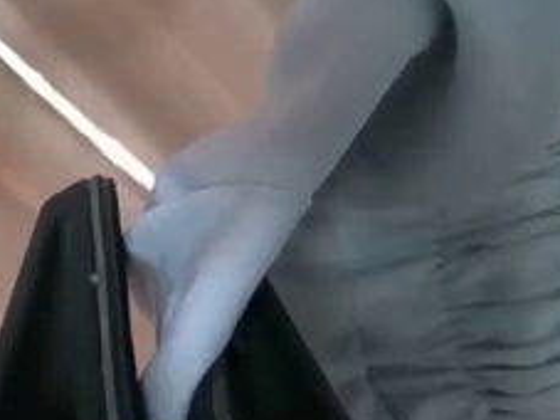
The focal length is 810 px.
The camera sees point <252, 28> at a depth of 766 millimeters.
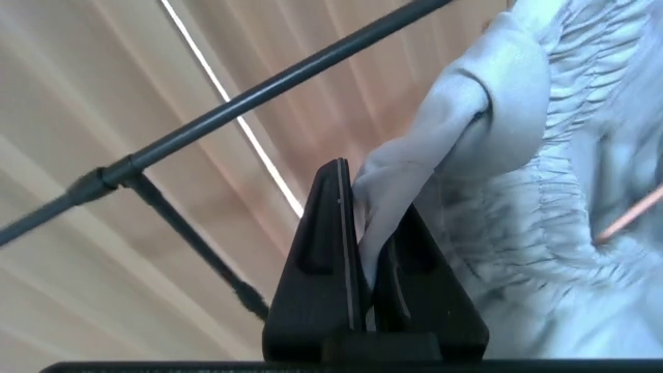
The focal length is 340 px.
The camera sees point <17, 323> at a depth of 846 millimeters.
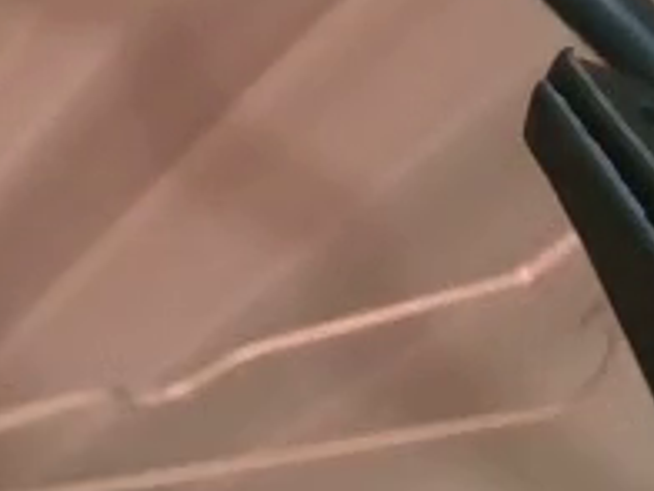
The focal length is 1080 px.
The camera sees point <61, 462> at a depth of 853 millimeters.
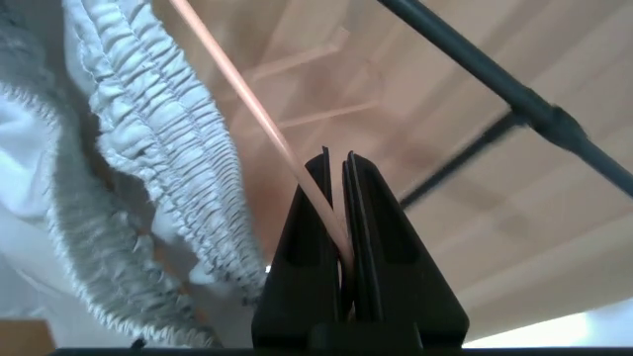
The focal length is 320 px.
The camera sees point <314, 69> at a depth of 660 millimeters.
